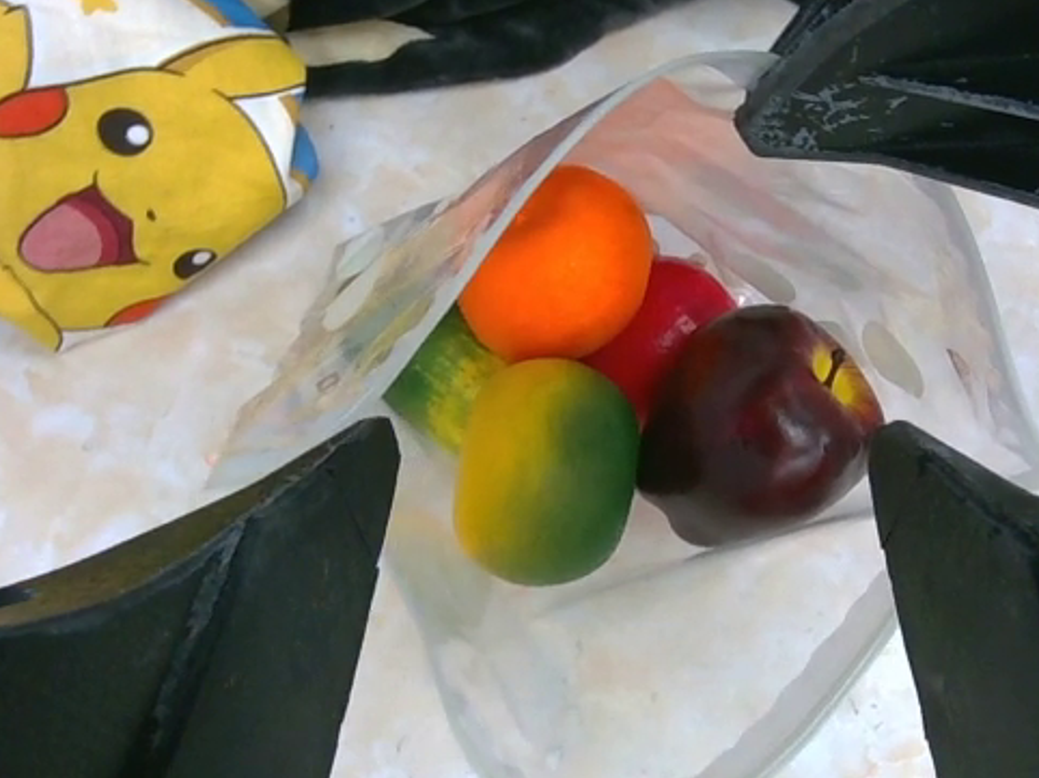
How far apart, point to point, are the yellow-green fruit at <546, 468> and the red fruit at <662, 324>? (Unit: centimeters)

7.1 cm

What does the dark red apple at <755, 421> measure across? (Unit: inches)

3.2 in

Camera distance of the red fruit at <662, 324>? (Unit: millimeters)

301 mm

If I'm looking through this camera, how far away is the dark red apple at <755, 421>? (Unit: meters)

0.255 m

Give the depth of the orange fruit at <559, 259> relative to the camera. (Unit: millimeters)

277 mm

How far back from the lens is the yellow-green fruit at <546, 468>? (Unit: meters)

0.262 m

